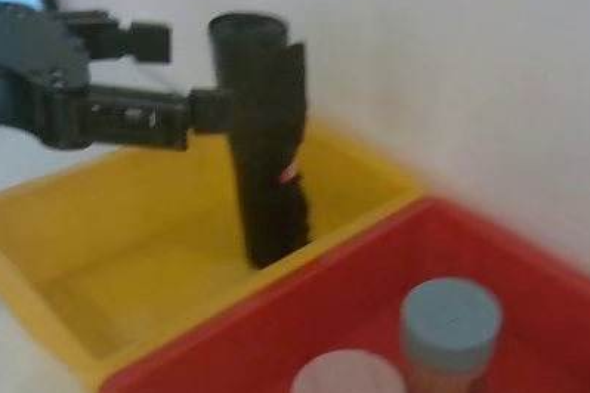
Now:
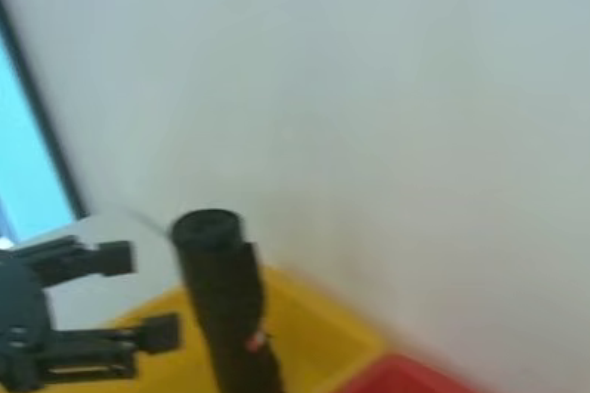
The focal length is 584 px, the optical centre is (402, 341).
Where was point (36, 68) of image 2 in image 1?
out of view
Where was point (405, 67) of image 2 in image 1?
out of view
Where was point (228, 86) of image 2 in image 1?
out of view
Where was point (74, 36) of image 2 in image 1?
out of view
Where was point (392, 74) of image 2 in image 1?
out of view
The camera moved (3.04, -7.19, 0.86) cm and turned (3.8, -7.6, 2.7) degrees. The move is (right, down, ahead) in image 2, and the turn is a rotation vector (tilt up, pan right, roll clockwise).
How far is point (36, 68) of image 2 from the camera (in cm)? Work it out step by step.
Same point in image 1: out of view, so can't triangulate
Estimated depth ~ 74.0 cm
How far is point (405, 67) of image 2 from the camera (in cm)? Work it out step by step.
Same point in image 1: out of view, so can't triangulate
Estimated depth ~ 32.4 cm
